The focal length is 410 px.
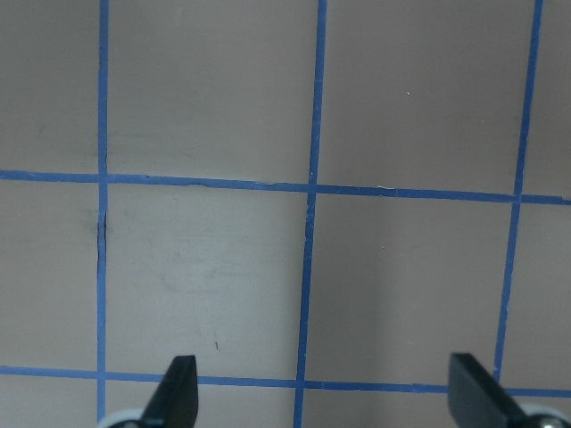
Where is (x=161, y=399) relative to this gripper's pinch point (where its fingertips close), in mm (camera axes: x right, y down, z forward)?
(-48, -6, -44)

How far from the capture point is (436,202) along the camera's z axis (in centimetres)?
48.4

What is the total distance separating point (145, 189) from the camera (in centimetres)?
47.7

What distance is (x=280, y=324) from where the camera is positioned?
49.6 cm

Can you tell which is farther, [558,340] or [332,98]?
[558,340]

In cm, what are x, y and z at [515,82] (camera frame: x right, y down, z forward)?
(25.9, -15.0, 47.2)

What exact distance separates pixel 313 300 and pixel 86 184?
296 mm

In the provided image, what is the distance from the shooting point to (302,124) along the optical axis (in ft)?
1.55

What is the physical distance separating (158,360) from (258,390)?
0.415ft

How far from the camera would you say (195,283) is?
489 millimetres

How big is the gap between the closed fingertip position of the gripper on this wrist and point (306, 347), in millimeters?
354

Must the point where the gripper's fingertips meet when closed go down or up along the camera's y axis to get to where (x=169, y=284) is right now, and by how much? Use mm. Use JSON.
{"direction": "down", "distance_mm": 26}

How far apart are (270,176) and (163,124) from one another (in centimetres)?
13.5

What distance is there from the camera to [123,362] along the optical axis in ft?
1.63

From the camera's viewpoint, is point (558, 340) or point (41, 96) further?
point (558, 340)

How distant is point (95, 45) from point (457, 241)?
0.47 meters

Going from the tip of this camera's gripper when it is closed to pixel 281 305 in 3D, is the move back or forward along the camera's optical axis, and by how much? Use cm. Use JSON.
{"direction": "forward", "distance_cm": 33.3}

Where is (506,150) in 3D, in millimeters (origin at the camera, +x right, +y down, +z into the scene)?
(252, -73, 479)

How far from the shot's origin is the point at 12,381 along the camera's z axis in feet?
1.63

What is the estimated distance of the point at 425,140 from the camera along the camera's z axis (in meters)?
0.48

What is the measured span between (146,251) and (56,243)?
0.10m

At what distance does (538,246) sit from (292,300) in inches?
11.84

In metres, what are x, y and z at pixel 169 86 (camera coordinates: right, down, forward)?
(-0.136, -0.144, 0.466)

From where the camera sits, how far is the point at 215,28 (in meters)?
0.46
